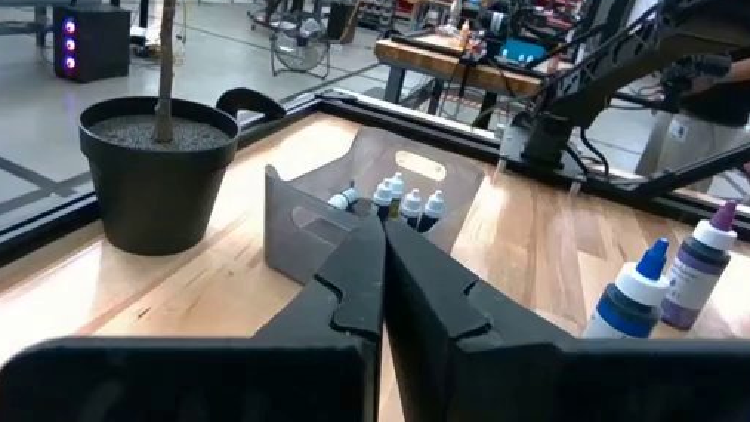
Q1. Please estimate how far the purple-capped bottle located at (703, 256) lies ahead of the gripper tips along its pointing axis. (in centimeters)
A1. approx. 25.8cm

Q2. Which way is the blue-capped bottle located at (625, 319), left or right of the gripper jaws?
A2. right

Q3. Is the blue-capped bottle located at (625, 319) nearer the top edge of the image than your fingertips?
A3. no

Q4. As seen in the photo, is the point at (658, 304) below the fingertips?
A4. yes

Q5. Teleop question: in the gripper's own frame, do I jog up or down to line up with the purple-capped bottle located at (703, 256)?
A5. down

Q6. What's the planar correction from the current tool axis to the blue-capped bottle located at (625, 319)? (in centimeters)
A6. 17.0cm to the right, 14.4cm down

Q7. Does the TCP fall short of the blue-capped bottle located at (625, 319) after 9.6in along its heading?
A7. no

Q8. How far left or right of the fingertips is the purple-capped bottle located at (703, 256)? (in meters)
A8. 0.296m to the right

